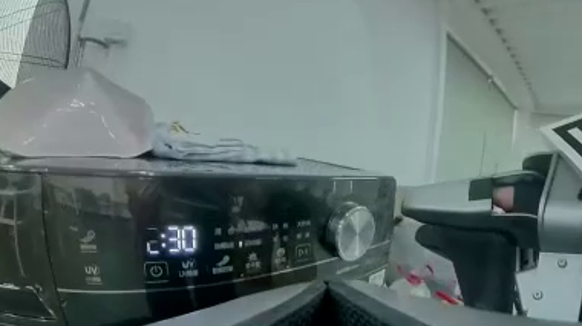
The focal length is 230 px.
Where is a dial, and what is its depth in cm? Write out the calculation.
Pixel: (351, 230)
Endpoints: (338, 256), (363, 205)
Apparent size = sqrt((363 - 338)^2 + (256 - 205)^2) = 57 px
Actual size ≈ 6.4 cm
Depth = focal length * actual size / apparent size = 230 * 6.4 / 57 = 25.8 cm
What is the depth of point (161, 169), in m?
0.16
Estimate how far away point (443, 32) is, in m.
1.65
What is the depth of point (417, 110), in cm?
156.1
